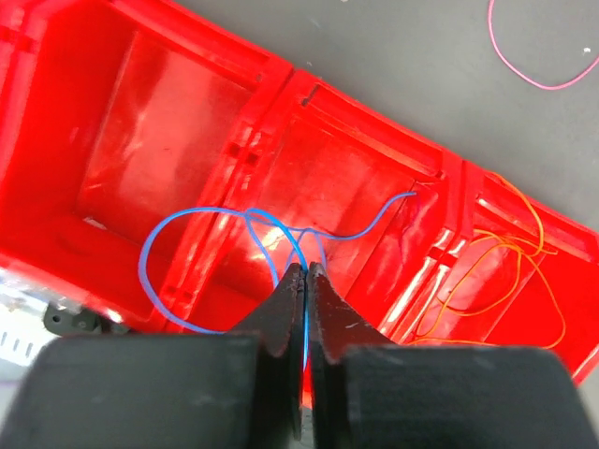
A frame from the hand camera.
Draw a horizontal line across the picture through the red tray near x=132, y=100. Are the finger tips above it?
No.
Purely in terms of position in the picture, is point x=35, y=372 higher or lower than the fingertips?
Point x=35, y=372 is lower in the picture.
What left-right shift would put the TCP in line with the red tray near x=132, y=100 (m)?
0.125 m to the left.
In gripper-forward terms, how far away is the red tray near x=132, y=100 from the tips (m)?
I'd say 0.151 m.
